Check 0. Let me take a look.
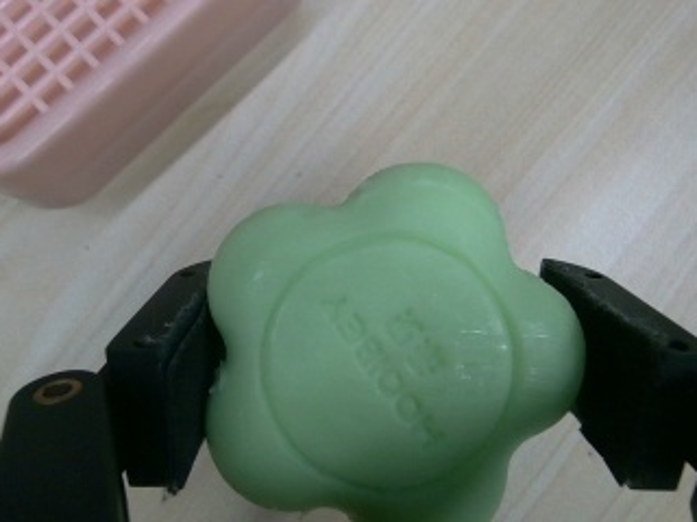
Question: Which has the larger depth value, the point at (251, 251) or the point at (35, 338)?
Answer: the point at (35, 338)

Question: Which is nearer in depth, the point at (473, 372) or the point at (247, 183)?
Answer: the point at (473, 372)

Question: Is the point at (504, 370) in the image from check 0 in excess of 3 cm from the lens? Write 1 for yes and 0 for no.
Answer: 1

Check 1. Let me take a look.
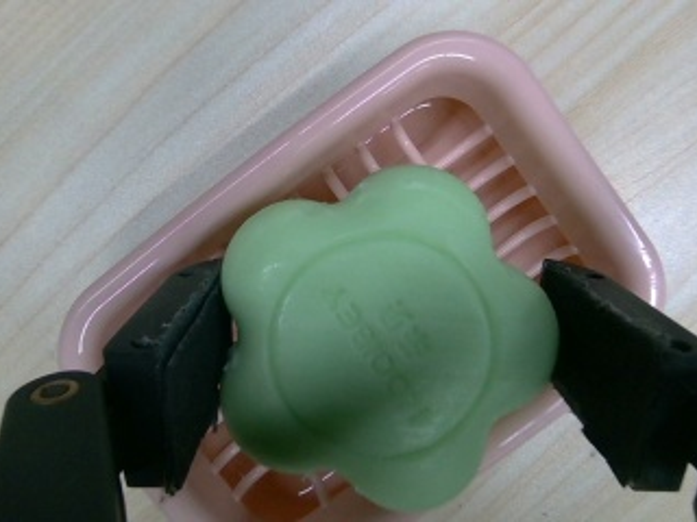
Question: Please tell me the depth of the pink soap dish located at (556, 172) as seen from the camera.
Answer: around 10.5 cm

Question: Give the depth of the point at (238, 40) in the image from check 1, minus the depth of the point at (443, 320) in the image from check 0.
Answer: 5.9 cm

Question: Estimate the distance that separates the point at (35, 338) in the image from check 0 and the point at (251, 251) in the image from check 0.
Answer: around 11.2 cm

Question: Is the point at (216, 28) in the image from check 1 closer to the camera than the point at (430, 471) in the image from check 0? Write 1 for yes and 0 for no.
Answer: 0

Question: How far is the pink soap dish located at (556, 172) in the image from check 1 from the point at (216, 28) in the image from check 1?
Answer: around 9.6 cm

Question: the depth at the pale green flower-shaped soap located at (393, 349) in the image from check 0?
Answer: around 6.9 cm

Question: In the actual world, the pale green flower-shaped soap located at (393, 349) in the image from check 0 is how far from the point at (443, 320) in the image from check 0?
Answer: around 0.8 cm

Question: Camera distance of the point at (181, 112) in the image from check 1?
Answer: around 12.9 cm

